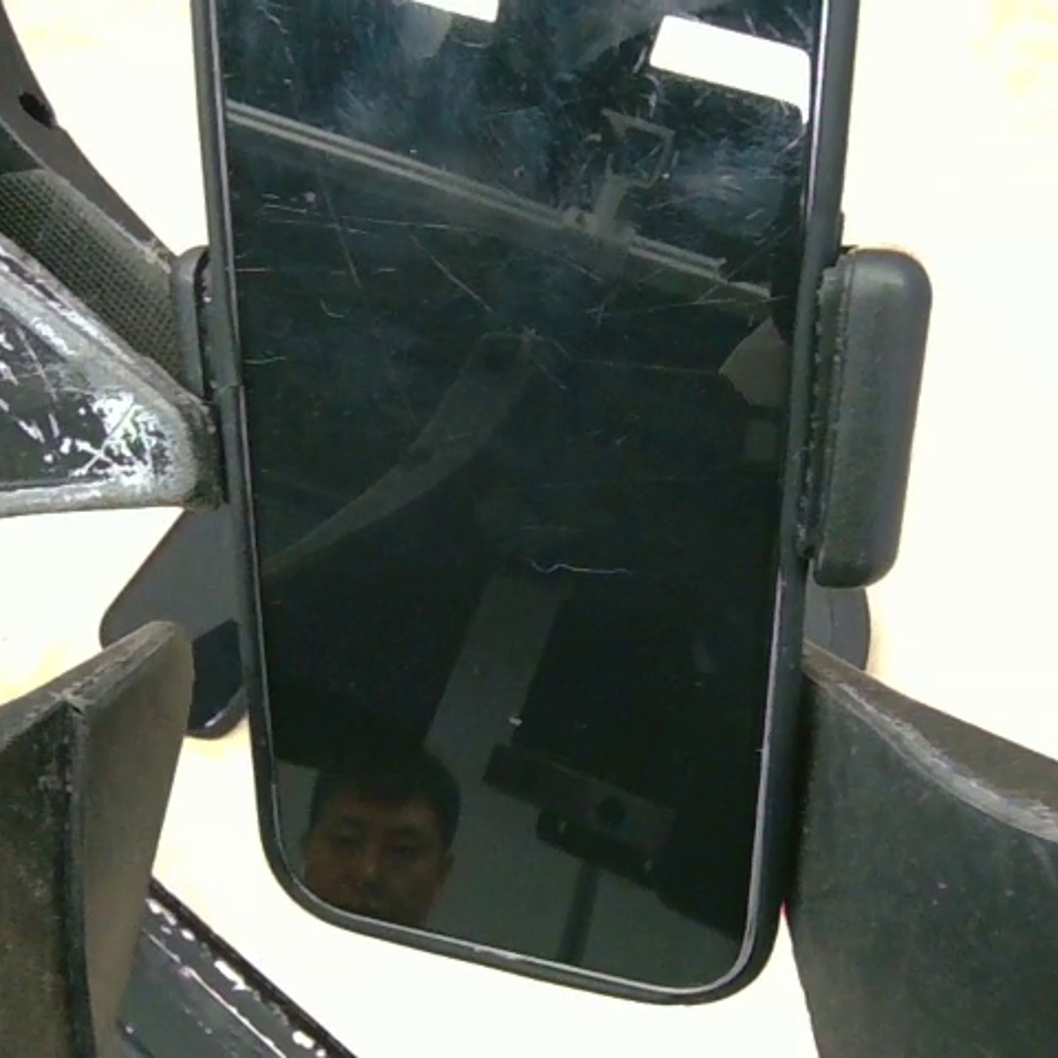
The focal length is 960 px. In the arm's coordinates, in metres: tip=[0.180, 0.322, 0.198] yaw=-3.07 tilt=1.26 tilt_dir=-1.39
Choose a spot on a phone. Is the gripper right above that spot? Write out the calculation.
Phone: at (527, 177)
Where the gripper would land: (461, 642)
Error right in the image ≈ 0.027 m
Error up in the image ≈ 0.036 m
Image right, in the arm's axes = (cos(yaw), sin(yaw)) = (cos(-3.07), sin(-3.07)) = (-0.997, -0.072)
Image up, in the arm's axes = (-sin(yaw), cos(yaw)) = (0.072, -0.997)
Move = error right × image right + error up × image up = 0.027 × (-0.997, -0.072) + 0.036 × (0.072, -0.997) = (-0.024, -0.038) m
Target = tip + move = (0.180, 0.322) + (-0.024, -0.038) = (0.156, 0.284) m
Distance to move = √((-0.024)² + (-0.038)²) = 0.045 m
Lined up (within 0.02 m)? 0.045 ≥ 0.02, so no
